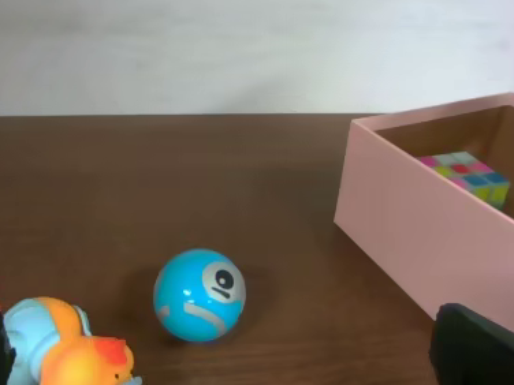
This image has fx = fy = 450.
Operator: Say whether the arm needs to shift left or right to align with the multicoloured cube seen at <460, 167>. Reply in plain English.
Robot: In this image, the multicoloured cube seen at <460, 167> sits on the gripper's right.
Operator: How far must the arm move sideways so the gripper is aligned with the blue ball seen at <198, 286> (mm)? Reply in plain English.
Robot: Measured sideways from the fingers, the position of the blue ball seen at <198, 286> is 15 mm to the left.
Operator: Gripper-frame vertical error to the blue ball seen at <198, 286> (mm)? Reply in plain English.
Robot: In the gripper's own frame, the vertical correction needed to align with the blue ball seen at <198, 286> is 102 mm down.
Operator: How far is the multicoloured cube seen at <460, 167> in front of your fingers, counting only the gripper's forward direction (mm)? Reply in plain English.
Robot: Counting only the direction the gripper points, the multicoloured cube seen at <460, 167> is ahead of the jaw tips by 274 mm.
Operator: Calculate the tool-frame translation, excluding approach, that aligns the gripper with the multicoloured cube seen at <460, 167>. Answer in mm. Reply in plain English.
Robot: To line the gripper up with the multicoloured cube seen at <460, 167> in its own frame, it should move 203 mm to the right and 91 mm down.
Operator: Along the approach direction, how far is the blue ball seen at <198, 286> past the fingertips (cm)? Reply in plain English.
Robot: Along where the gripper points, the separation between its tips and the blue ball seen at <198, 286> is 13.4 cm.
